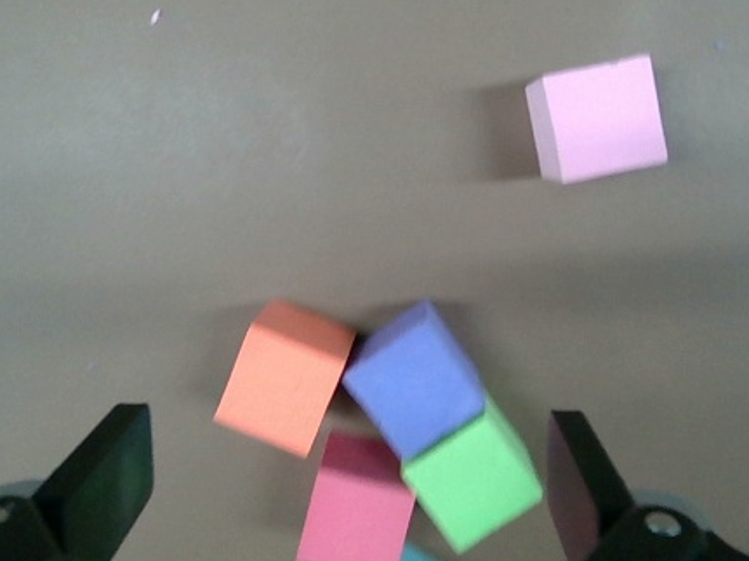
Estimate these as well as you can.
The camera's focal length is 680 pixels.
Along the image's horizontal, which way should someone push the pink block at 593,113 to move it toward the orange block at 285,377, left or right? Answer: Left
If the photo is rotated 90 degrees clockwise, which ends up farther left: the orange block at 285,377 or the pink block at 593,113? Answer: The orange block
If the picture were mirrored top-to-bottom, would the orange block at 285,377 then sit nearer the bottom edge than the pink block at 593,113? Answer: No
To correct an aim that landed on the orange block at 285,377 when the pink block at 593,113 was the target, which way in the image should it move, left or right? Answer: Right
